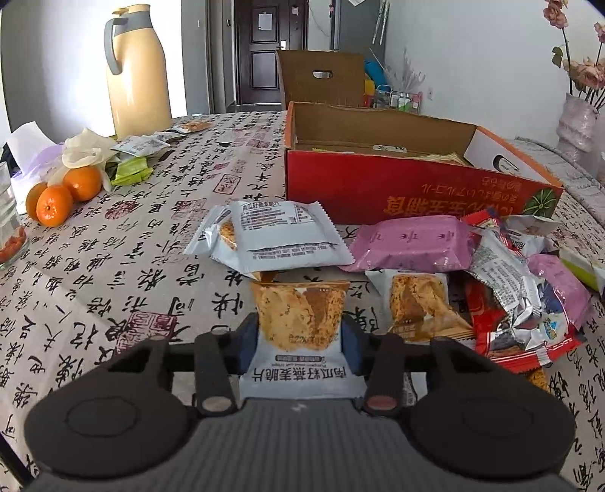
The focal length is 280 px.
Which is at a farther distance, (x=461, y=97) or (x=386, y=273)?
(x=461, y=97)

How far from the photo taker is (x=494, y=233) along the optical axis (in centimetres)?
18.1

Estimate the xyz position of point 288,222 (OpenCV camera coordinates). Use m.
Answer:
(-0.008, -0.021, 0.197)

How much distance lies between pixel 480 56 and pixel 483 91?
0.205 m

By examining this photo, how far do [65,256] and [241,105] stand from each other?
15.171 ft

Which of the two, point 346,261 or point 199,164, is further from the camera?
point 199,164

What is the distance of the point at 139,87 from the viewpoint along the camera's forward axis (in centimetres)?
42.6

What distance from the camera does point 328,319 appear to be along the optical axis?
142 mm

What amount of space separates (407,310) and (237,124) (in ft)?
1.716

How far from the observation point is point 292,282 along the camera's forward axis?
19.8 cm

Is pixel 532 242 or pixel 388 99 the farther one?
pixel 388 99

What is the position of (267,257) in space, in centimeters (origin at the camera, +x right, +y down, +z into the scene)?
(-2.1, 0.3, 17.8)

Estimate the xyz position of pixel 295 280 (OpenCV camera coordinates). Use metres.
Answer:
(-0.003, 0.020, 0.199)

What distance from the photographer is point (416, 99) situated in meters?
1.760

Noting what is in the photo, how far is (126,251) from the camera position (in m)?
0.218

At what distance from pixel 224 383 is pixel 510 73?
1.449m

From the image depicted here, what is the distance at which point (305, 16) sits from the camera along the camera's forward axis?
3280mm

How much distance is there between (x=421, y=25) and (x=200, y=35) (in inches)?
88.26

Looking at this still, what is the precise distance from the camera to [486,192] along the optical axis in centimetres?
22.3

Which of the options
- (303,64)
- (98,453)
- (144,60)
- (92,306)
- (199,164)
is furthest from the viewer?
(303,64)

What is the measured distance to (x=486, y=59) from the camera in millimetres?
926

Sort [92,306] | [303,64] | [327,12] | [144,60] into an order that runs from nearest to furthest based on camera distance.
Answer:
1. [92,306]
2. [144,60]
3. [303,64]
4. [327,12]

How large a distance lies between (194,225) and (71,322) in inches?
5.56
